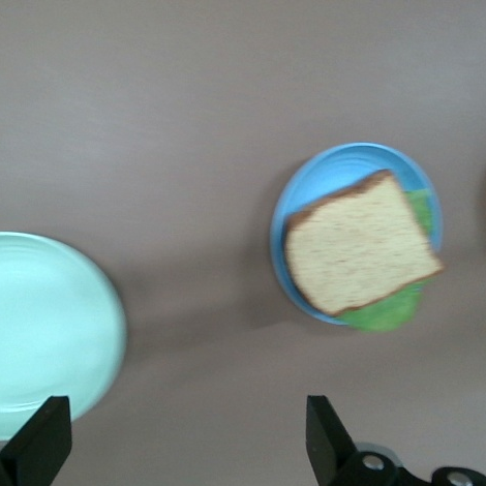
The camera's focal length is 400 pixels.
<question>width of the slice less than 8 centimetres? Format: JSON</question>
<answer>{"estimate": false}</answer>
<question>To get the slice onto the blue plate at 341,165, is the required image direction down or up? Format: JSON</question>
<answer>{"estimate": "up"}</answer>
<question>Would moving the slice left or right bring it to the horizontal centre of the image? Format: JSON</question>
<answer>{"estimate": "left"}</answer>
